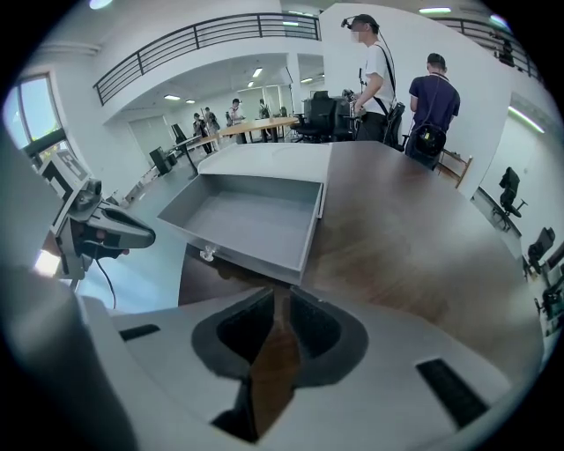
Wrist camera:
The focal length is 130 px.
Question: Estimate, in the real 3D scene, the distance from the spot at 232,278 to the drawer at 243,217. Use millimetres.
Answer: That's roughly 107 mm.

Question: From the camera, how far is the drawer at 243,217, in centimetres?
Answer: Its depth is about 23.0 cm.

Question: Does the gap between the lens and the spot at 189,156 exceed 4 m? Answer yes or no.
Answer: no

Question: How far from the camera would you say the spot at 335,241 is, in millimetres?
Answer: About 190 mm.

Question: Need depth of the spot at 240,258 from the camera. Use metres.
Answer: Approximately 0.152 m.

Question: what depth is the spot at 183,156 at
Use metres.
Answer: Close to 3.798 m.

